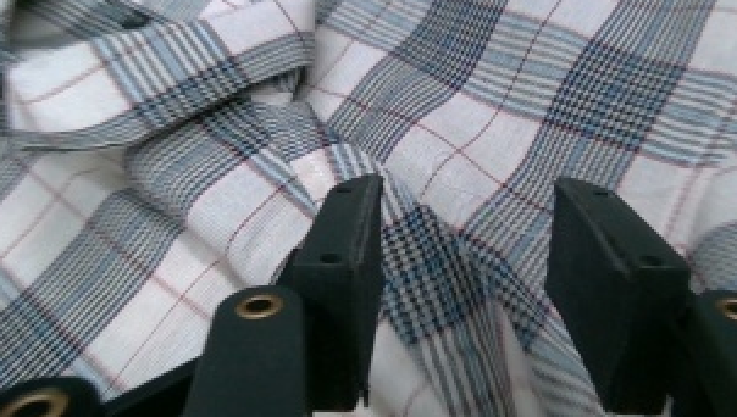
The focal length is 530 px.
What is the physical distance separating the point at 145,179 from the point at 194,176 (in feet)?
0.07

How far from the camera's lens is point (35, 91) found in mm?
218

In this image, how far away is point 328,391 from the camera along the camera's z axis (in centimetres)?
8.0

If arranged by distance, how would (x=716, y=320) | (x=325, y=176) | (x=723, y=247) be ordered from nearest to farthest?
(x=716, y=320) → (x=723, y=247) → (x=325, y=176)

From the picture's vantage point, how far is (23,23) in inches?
10.78

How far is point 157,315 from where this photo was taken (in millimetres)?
173

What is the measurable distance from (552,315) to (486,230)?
3.6 cm

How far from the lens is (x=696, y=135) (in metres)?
0.17

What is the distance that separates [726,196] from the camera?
0.507 ft

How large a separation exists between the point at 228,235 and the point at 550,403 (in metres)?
0.11

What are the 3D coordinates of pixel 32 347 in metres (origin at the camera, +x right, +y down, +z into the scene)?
(-0.101, 0.042, 0.174)

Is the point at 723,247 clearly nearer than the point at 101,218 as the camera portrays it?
Yes

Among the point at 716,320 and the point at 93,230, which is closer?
the point at 716,320

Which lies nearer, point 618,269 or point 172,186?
point 618,269

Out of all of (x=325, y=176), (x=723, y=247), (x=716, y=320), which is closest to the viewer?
(x=716, y=320)

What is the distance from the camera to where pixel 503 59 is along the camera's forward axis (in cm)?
20.8

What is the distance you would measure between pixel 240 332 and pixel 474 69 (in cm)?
17.2

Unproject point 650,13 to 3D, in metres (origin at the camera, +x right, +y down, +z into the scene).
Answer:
(0.114, -0.079, 0.199)

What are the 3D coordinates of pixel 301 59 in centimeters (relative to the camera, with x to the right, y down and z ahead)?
(-2.8, -6.4, 22.9)

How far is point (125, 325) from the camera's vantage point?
0.17 metres

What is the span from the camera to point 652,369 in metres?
0.07

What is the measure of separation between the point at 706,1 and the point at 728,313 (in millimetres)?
178

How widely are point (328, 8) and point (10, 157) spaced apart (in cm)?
14.7
